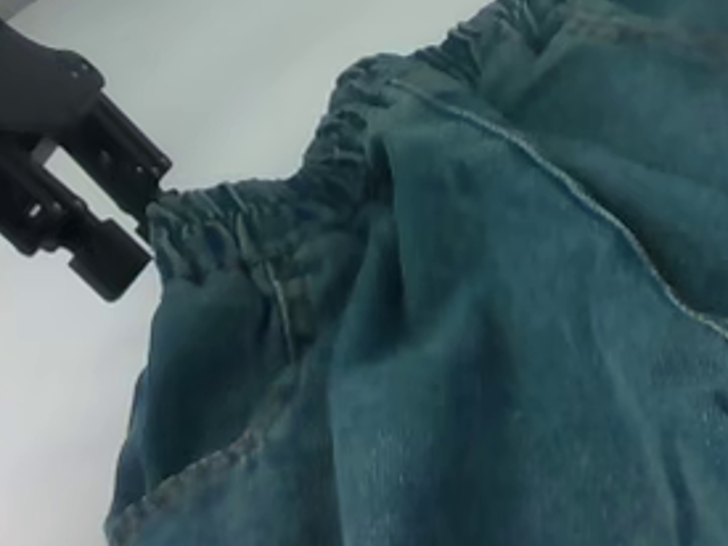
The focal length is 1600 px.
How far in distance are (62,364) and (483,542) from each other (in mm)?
215

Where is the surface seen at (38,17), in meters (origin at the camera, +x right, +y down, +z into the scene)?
(-0.165, -0.129, 0.806)

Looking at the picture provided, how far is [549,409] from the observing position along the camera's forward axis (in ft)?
1.281

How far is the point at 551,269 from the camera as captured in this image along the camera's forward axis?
0.418m

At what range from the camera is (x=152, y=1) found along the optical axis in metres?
0.742

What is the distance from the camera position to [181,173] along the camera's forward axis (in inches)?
23.38

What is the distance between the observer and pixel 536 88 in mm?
487

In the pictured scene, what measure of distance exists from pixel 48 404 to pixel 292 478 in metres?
0.136

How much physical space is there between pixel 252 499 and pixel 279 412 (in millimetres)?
28

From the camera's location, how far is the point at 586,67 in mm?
481

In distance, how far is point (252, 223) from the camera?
0.473 meters

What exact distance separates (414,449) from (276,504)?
0.136 feet

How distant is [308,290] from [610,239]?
0.314ft

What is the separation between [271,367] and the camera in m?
0.455

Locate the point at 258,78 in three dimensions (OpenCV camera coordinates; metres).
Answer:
(-0.042, -0.076, 0.624)

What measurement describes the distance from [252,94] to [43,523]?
0.203m

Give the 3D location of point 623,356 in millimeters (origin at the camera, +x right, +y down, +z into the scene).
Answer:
(61, 20, 382)

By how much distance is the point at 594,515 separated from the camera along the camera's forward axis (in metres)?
0.360
